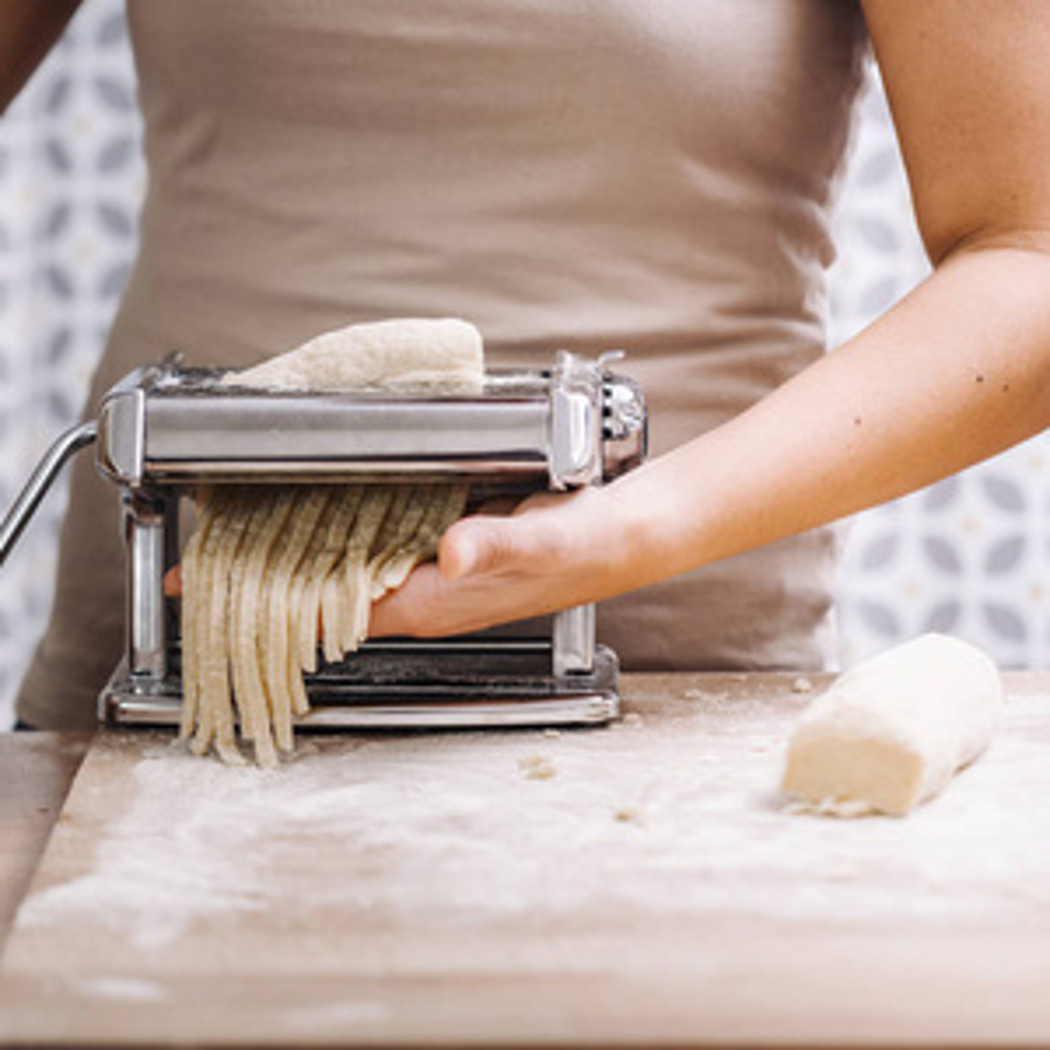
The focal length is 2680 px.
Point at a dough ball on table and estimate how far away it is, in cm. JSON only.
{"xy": [894, 729], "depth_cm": 96.5}
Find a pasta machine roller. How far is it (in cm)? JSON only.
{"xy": [334, 449], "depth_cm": 102.0}
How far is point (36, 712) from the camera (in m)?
1.292
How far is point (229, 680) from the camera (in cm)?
107.0
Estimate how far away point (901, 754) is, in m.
0.959
